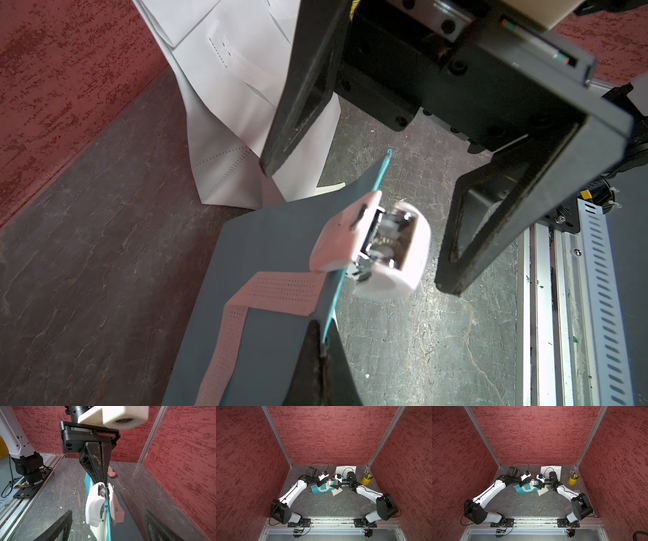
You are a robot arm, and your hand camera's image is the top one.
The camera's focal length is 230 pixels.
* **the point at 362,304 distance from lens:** 308 millimetres
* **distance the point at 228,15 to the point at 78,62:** 331 millimetres
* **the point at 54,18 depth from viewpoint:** 314 millimetres
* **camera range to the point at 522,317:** 311 millimetres
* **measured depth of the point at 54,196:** 345 millimetres
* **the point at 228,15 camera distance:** 209 millimetres
